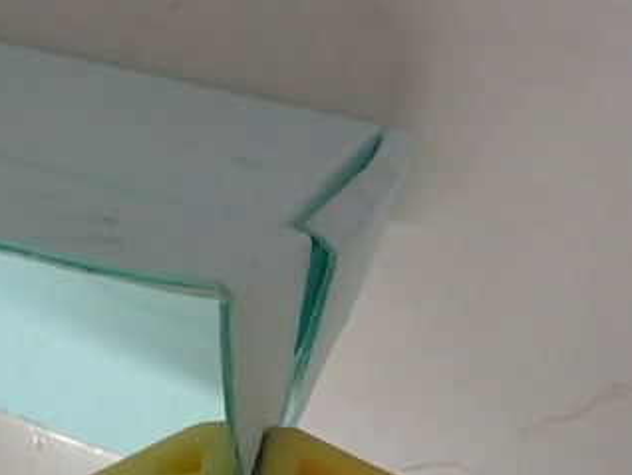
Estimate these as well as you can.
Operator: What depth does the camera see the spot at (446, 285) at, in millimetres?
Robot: 226
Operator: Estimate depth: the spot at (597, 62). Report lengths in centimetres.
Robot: 21.0
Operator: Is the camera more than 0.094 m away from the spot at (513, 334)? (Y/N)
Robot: Y.
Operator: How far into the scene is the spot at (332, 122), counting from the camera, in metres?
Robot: 0.213
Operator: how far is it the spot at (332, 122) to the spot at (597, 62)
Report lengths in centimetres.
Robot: 7.1
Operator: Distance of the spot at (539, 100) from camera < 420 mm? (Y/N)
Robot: Y.
